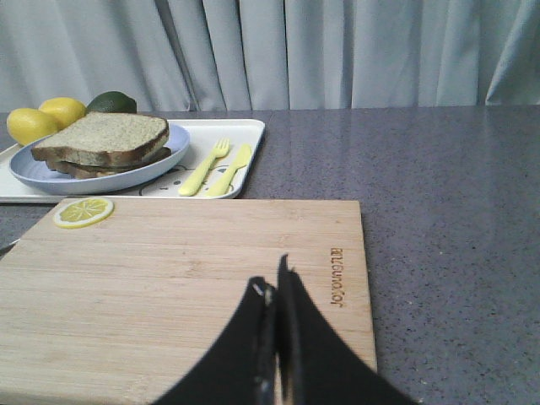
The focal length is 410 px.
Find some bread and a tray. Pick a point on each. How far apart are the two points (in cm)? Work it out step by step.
Bread: at (104, 139), depth ≈ 50.6 cm
Tray: at (205, 131), depth ≈ 68.5 cm
Offset across the image ≈ 10.3 cm
Depth offset = 68.5 - 50.6 = 17.9 cm
Straight-line distance = sqrt(offset across the image^2 + depth offset^2) = sqrt(10.3^2 + 17.9^2) = 20.7 cm
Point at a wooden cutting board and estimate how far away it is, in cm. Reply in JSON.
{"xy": [115, 304], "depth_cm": 32.0}
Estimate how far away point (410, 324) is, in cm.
30.6
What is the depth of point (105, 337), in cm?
29.2
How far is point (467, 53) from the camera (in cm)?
68.7
